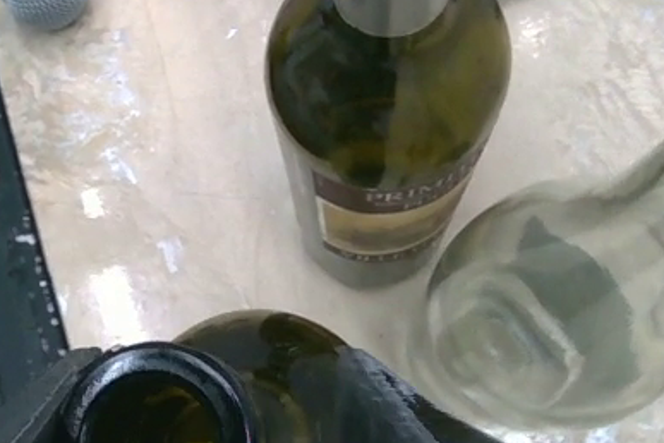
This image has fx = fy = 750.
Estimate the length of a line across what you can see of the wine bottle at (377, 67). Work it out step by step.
Real span ≈ 6.8 cm
Edge pixels: (266, 67), (508, 67)
Apparent span = 508 − 266 = 242 px
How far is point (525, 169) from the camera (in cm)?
39.2
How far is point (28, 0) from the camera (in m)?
0.422
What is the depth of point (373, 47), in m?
0.185
